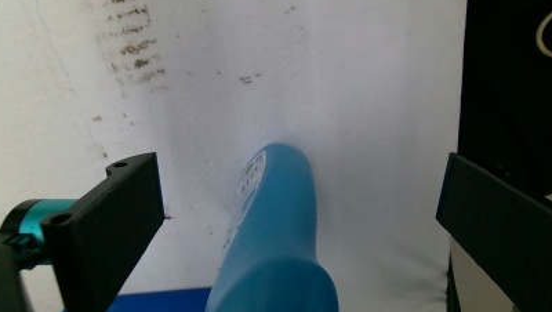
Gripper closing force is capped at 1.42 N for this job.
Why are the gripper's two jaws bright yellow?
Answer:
The jaws aren't yellow; they're black.
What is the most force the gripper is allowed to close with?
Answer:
1.42 N
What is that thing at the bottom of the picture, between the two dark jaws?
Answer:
It looks like a smooth blue plastic bottle.
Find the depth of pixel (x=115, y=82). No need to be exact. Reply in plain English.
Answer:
Looks like 232 millimetres.
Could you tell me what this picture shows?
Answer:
A view from a gripper with two black jaws open on either side of a blue plastic object, over a white surface with dark scuff marks.
